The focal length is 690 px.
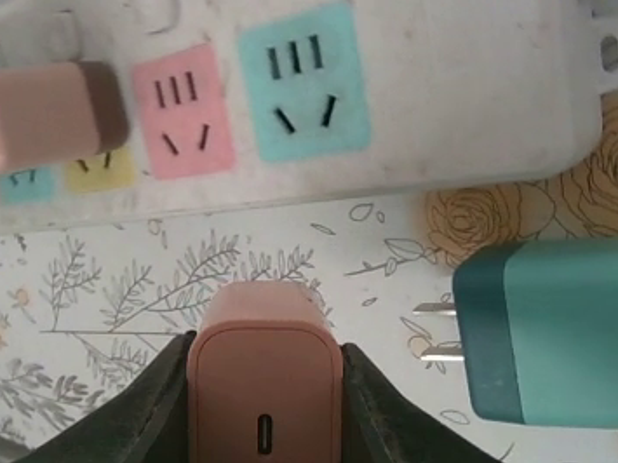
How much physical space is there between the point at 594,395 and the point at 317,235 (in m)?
0.094

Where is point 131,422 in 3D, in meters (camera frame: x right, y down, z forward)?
(-0.025, 0.027, 0.095)

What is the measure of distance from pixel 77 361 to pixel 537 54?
245 millimetres

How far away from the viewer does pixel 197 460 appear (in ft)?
0.396

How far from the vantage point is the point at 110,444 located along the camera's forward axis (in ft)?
0.281

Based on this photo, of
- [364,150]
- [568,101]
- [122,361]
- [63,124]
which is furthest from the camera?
[122,361]

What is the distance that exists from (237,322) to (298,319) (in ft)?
0.036

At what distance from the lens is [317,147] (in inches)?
6.70

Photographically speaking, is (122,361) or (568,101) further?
(122,361)

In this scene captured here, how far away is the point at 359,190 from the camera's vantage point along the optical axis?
16.7cm

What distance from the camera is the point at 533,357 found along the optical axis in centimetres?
15.7

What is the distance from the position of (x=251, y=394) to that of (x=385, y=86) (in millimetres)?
77

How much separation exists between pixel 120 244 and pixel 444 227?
0.137 m

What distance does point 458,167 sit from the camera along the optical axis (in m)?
0.151

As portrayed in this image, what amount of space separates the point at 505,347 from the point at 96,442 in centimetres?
10.4

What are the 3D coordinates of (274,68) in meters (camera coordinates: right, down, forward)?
(-0.009, -0.040, 0.172)

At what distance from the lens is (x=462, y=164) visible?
5.94 inches

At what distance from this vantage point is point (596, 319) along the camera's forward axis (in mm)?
148

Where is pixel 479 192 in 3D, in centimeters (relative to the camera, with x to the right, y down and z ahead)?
(4.5, -1.0, 18.3)

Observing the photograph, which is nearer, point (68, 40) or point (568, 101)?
point (568, 101)

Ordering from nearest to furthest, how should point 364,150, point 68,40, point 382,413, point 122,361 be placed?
point 382,413 → point 364,150 → point 68,40 → point 122,361

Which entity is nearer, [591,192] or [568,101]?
[568,101]

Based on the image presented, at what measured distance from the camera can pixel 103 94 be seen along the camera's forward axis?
0.647 ft
